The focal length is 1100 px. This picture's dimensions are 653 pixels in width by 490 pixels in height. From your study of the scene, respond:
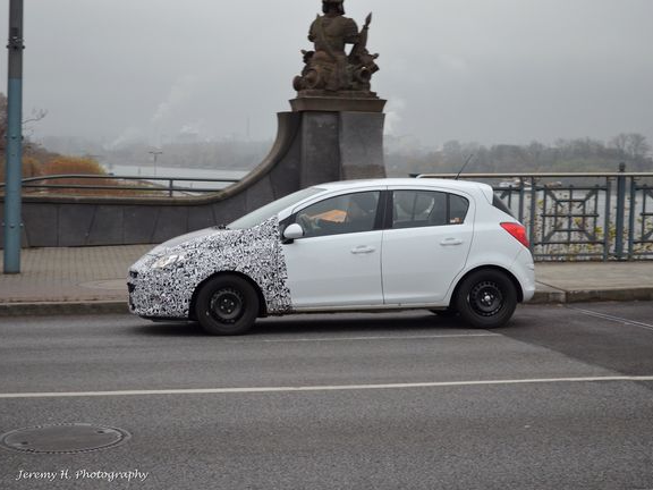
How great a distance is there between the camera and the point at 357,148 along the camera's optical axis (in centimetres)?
2084

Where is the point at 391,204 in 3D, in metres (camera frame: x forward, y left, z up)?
(12.22, -0.73, 0.45)

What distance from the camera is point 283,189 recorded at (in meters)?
21.3

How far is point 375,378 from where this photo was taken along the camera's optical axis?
9162mm

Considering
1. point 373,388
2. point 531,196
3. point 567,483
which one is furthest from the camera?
point 531,196

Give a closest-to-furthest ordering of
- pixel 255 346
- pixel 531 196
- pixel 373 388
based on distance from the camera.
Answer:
pixel 373 388
pixel 255 346
pixel 531 196

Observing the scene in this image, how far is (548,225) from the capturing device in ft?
59.1

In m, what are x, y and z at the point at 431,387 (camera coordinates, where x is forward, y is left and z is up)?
(8.75, -0.84, -1.14)

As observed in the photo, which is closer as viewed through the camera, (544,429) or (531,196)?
(544,429)

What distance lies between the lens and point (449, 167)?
18693mm

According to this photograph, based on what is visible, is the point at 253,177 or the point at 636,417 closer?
the point at 636,417

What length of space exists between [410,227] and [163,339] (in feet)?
9.76

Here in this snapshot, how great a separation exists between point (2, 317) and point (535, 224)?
28.6 feet

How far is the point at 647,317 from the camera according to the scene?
1328cm

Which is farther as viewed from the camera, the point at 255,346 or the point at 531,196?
the point at 531,196

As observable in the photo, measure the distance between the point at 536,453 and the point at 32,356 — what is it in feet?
18.1

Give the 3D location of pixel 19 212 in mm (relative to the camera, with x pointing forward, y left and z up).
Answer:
(16602, 4636, 489)

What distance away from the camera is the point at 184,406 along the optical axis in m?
7.95

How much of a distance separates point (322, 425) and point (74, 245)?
14.4 m

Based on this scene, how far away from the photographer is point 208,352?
34.8 feet

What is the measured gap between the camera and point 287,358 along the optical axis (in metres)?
10.2

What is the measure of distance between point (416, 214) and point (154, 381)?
4345 mm

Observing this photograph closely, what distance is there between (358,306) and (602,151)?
933 cm
